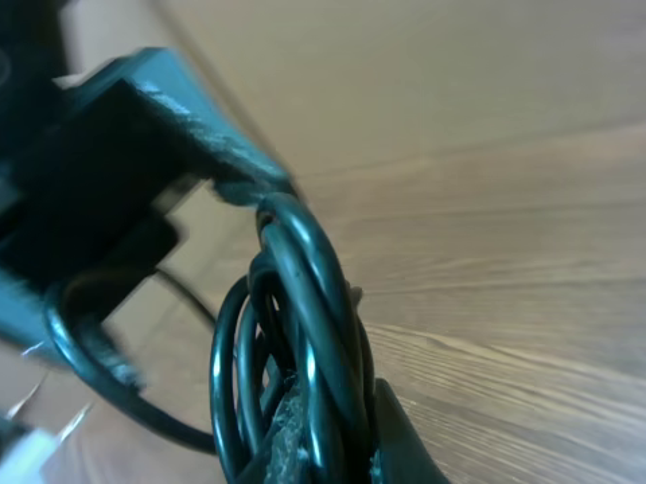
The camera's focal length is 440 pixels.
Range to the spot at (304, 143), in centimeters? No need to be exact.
103 cm
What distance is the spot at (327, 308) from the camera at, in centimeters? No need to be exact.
7 cm
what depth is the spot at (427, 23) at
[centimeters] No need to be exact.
63 cm
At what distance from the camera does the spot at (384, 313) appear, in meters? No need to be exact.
0.58 m
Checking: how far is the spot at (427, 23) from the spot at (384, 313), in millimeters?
431 mm
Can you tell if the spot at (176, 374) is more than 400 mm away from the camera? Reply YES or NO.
YES
